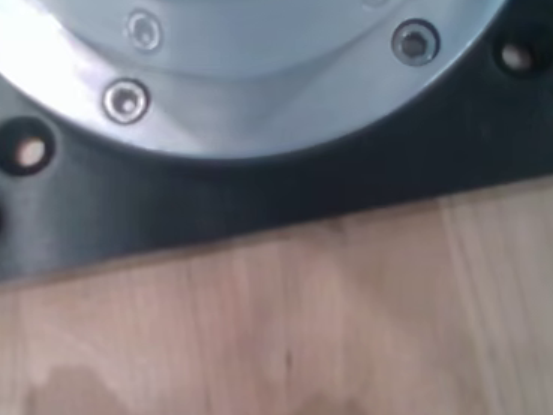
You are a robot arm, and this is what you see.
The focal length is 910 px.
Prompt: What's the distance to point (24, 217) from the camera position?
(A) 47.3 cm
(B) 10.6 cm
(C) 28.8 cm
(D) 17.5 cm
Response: D

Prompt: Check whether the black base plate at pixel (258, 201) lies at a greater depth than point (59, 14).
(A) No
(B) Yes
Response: B

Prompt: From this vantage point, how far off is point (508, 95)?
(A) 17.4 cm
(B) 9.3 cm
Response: A

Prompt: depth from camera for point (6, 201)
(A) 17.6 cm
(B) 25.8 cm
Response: A

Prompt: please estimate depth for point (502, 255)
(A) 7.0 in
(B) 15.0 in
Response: A

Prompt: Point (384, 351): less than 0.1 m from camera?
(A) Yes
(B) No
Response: B

